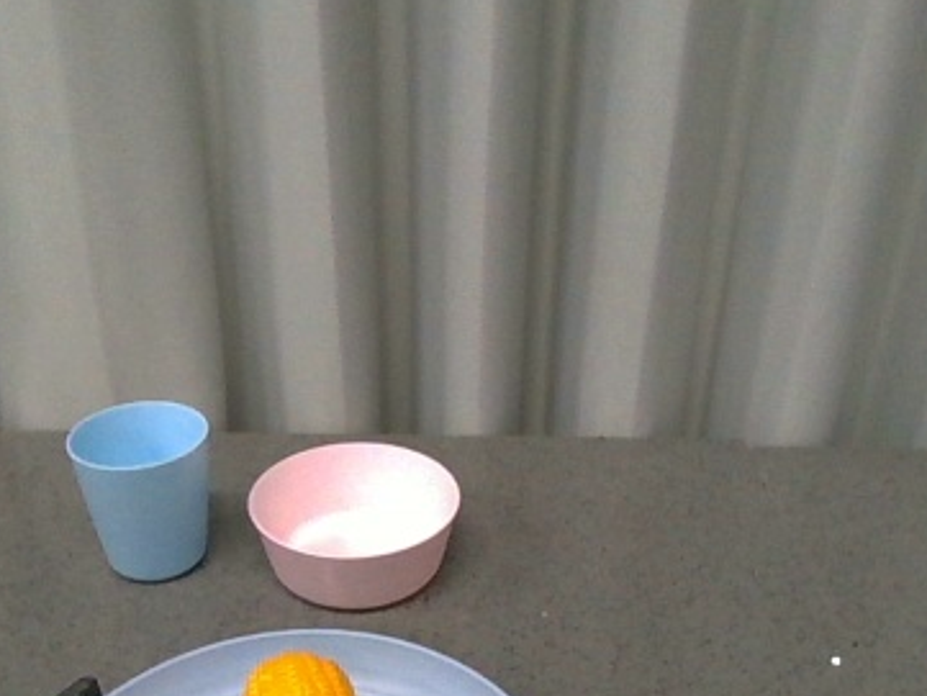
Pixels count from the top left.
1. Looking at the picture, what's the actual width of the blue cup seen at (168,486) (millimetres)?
65
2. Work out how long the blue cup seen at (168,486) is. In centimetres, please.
10.4
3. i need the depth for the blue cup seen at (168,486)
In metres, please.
0.548
